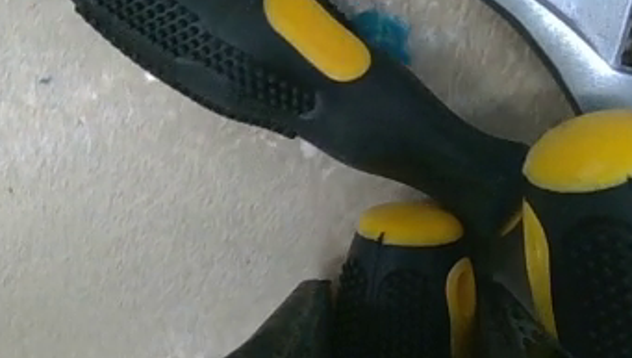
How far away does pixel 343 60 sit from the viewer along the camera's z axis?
12.2 centimetres

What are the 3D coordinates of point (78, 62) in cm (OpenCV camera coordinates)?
(-4.2, -2.1, 15.1)

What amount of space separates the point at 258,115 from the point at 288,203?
30 mm

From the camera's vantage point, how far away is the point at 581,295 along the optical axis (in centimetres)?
11.0

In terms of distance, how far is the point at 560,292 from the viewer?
0.11 meters

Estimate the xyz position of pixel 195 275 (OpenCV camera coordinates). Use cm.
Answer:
(-2.2, 1.8, 15.8)

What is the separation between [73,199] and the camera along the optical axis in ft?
0.52

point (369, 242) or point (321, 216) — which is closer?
point (369, 242)

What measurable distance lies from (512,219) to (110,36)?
0.07 meters

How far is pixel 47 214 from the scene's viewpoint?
0.16 meters

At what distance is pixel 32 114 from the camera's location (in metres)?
0.15

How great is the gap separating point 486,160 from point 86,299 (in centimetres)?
8.5

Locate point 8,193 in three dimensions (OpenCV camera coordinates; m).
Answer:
(-0.057, 0.003, 0.160)

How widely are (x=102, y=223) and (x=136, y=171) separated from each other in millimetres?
13

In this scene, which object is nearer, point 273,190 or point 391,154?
point 391,154

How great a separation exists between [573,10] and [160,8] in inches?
2.45

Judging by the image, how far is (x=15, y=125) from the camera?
15.7 cm

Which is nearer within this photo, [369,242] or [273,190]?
[369,242]

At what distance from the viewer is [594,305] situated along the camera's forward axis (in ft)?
0.36

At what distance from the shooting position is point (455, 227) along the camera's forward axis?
0.13 m
